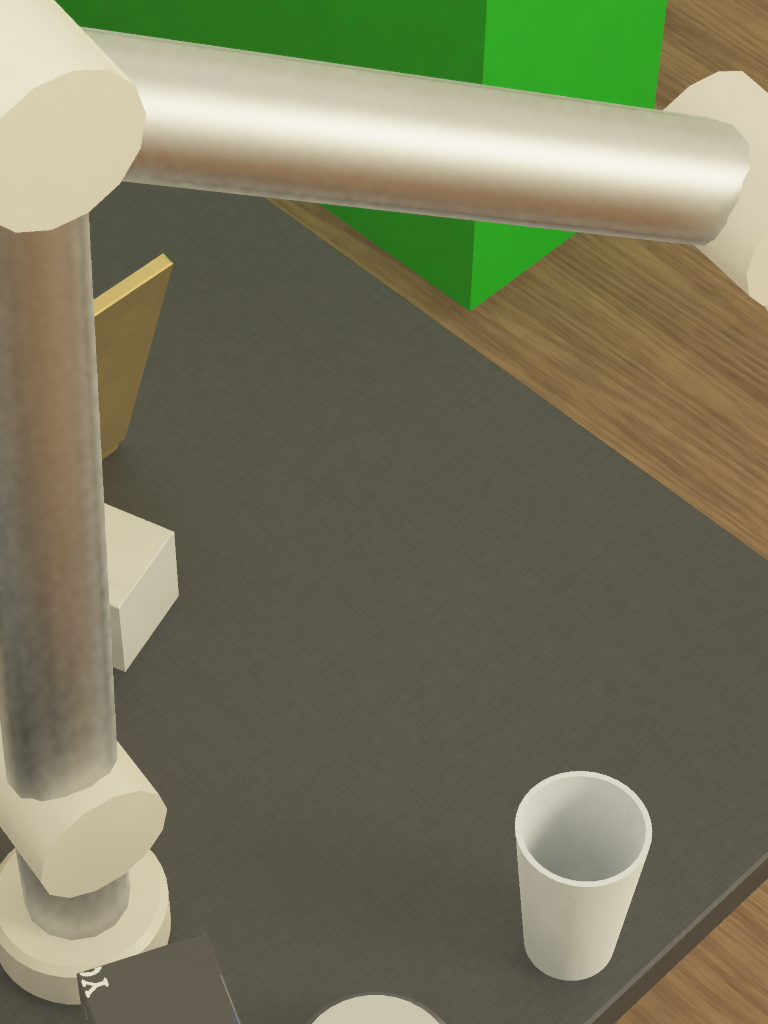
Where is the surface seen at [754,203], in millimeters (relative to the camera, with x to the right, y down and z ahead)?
(152, -127, 1130)

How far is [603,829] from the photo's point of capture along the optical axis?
4.512 feet

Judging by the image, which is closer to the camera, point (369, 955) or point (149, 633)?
point (369, 955)

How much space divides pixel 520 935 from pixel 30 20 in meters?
0.63

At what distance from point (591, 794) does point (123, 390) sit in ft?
1.23

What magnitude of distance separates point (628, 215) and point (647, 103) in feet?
4.92

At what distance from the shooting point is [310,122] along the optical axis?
3.353 ft

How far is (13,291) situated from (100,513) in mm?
154

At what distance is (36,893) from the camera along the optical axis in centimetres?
134.8

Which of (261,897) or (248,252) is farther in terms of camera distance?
(248,252)

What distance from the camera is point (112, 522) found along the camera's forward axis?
1510 millimetres

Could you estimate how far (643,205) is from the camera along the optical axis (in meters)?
1.11

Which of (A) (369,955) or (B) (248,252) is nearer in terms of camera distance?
(A) (369,955)

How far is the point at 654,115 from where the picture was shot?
1122 millimetres

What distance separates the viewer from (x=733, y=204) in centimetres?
113.5

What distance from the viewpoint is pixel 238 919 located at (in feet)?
4.66

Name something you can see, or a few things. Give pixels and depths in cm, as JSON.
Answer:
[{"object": "cup", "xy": [578, 847], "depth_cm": 139.1}]

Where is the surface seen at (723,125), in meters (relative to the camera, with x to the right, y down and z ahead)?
(0.141, -0.161, 1.142)
